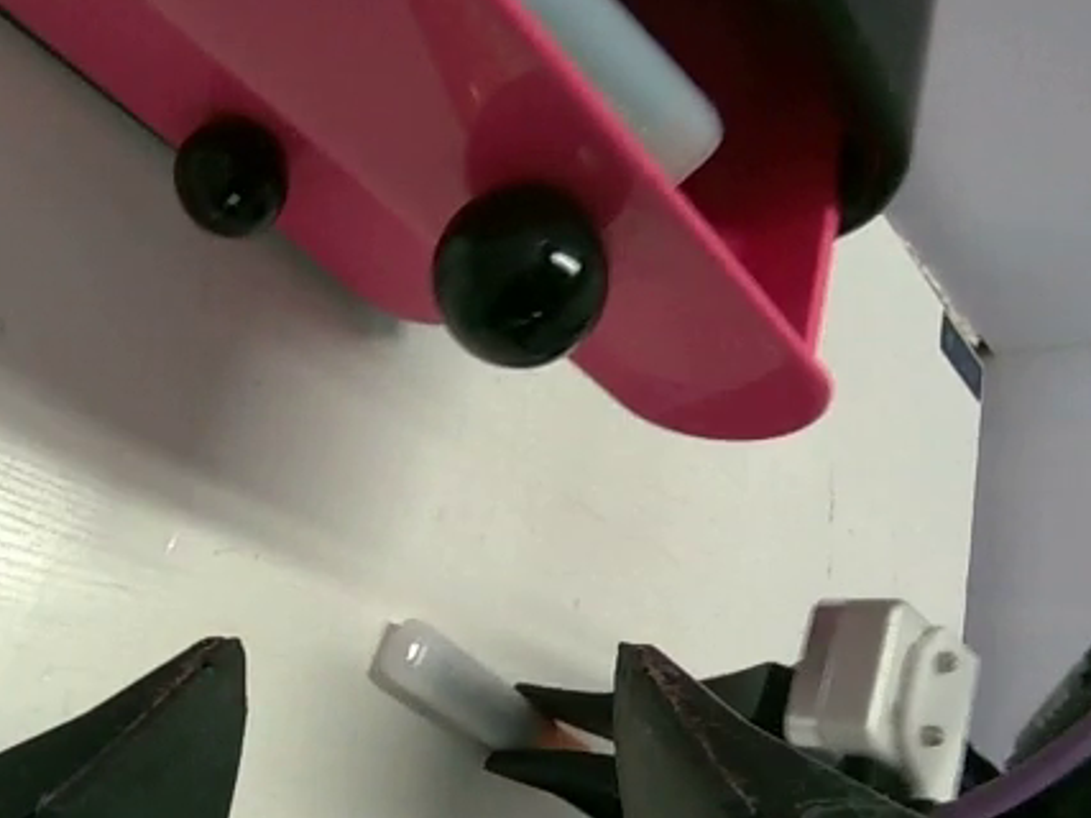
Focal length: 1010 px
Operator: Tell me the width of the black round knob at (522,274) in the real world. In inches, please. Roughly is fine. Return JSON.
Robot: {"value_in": 1}
